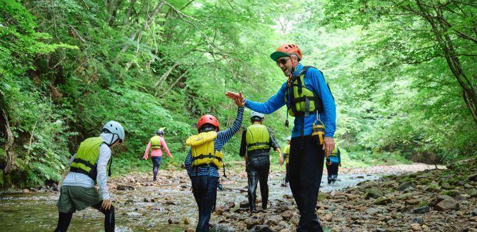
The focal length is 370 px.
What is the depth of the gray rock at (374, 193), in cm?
785.9
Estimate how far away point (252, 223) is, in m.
5.590
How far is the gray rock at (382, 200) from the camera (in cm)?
678.5
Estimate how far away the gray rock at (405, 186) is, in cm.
873.8
